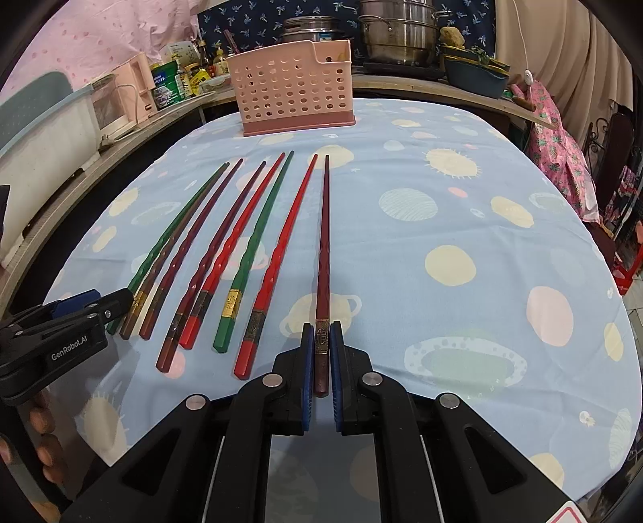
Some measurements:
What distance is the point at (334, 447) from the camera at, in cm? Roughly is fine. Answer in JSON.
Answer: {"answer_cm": 9}
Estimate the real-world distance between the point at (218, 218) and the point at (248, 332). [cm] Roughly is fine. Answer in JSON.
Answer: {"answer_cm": 13}
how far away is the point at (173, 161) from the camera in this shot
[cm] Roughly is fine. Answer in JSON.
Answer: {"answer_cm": 35}
